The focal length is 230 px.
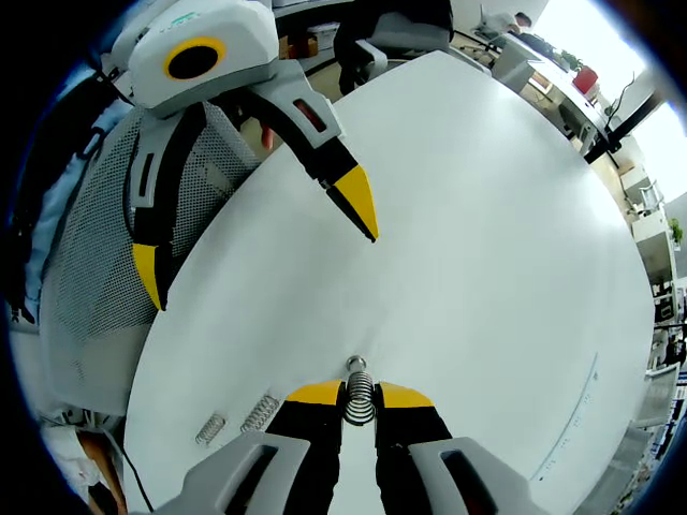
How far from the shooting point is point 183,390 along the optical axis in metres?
0.17

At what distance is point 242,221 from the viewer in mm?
209

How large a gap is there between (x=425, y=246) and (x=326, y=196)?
10.9 cm

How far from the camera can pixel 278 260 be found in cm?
20.4

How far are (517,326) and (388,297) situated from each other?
0.16 m

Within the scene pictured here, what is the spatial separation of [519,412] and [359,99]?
0.46 metres

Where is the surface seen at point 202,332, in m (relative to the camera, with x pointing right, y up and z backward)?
(-0.152, -0.058, -0.187)

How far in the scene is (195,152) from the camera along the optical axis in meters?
0.17

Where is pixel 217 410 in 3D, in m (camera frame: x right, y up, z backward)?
(-0.141, -0.140, -0.172)

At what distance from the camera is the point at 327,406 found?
0.07m

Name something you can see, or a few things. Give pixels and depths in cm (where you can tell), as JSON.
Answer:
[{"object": "spring", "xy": [361, 395], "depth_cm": 9.6}, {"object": "mesh chair", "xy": [97, 256]}]

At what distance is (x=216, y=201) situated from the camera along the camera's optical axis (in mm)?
225

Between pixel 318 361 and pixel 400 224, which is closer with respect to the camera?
pixel 318 361

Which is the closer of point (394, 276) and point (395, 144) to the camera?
point (394, 276)

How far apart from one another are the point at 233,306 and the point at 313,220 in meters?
0.11

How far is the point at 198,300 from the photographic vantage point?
19.2cm

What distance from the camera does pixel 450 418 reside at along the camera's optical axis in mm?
182
